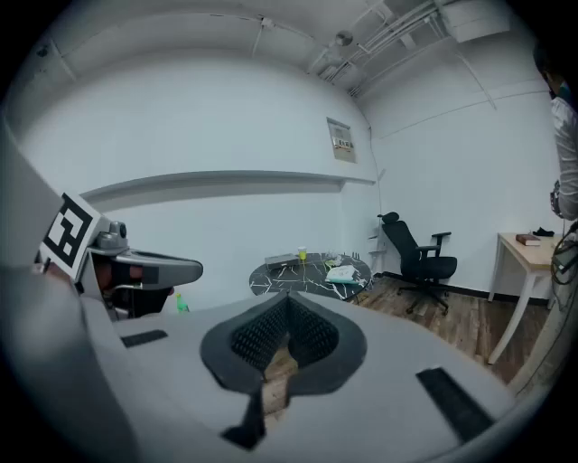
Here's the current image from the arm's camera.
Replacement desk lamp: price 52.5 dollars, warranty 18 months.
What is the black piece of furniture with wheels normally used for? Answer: It is normally used for sitting on, usually at a desk.
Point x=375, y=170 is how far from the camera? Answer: approximately 1.751 meters
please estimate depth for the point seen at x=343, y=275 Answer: approximately 0.669 meters
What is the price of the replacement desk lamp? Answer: The replacement desk lamp costs 52.5 dollars.
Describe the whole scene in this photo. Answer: A wide fisheye view shows a room with plain white walls, a wood-look floor and pipes along the ceiling. Part of a gripper fills the foreground, with a dark patterned surface holding several items beyond it. A black office chair and a light wooden table stand to the right, where a person is partly in view.
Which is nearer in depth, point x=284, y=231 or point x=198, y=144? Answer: point x=198, y=144
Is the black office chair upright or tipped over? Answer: Upright
